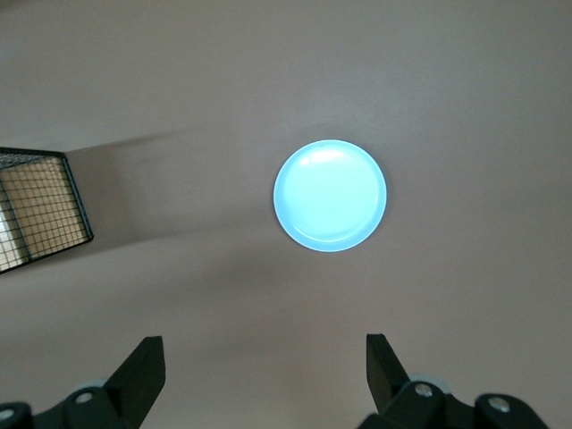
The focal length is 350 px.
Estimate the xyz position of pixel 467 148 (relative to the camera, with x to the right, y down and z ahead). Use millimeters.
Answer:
(297, -111, 569)

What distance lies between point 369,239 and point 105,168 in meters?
0.47

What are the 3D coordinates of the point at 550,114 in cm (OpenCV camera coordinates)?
(42.7, -16.5, 55.8)

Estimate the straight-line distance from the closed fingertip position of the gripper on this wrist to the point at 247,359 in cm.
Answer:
51.4

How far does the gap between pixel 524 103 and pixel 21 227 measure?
772mm

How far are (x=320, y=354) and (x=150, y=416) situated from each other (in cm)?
34.6

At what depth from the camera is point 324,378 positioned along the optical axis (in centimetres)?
63.5

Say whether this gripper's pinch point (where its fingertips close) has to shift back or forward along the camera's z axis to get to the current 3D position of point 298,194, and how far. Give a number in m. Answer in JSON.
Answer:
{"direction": "forward", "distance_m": 0.421}

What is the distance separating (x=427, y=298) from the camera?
0.61 metres

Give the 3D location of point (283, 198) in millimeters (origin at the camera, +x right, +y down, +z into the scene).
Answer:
(-8, -29, 584)

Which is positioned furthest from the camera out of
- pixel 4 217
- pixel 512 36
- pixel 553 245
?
pixel 553 245

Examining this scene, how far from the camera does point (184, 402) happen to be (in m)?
0.65

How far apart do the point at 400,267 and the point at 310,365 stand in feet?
0.79

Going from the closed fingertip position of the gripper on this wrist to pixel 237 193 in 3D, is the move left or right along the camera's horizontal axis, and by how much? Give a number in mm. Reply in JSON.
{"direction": "left", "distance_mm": 75}

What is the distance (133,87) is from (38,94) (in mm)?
160

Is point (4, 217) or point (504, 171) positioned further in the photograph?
point (504, 171)

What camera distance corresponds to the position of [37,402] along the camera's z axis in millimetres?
652

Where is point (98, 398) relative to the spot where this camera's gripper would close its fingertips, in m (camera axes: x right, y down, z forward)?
(-0.047, -0.004, -0.059)

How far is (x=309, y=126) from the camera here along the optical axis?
0.57 m

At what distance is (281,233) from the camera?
1.958 feet

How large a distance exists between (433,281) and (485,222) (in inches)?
5.28

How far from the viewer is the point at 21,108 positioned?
0.57 m

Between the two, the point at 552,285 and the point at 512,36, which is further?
the point at 552,285

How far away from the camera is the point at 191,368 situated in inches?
25.02

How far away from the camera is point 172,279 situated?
61.1 cm

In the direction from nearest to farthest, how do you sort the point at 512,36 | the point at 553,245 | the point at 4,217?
1. the point at 4,217
2. the point at 512,36
3. the point at 553,245
